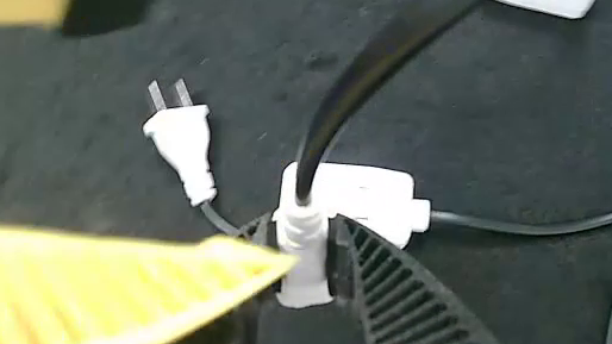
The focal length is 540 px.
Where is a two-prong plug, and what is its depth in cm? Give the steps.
Location: (179, 130)
Edges: (155, 145), (208, 140)
Size in pixels = √((208 - 155)² + (145 - 140)²) = 53 px
Actual size ≈ 2.1 cm
Depth = focal length · actual size / size in pixels = 540 · 2.1 / 53 = 21.4 cm
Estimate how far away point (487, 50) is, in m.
0.245
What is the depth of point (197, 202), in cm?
22.0
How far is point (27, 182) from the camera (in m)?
0.229
